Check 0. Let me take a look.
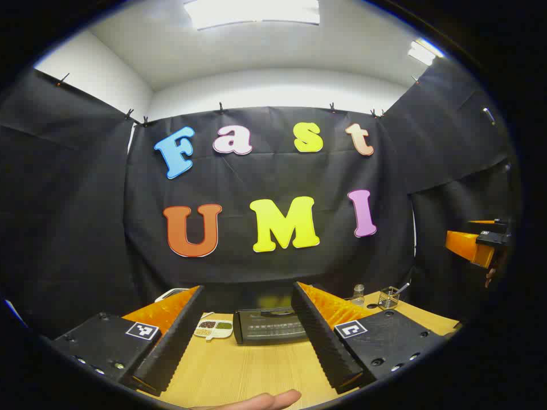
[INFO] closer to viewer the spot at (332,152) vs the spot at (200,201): the spot at (200,201)
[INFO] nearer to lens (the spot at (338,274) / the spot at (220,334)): the spot at (220,334)
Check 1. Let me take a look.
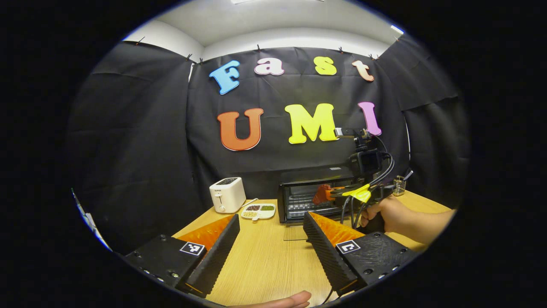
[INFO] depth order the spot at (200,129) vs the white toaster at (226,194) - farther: the spot at (200,129)
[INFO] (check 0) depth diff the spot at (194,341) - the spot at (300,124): -22 in
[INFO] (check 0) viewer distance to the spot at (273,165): 37 in
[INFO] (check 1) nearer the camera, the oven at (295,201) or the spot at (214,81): the oven at (295,201)
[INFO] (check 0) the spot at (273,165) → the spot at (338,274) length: 28 in
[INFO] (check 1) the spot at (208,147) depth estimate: 32 in
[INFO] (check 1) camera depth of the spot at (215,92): 32 in
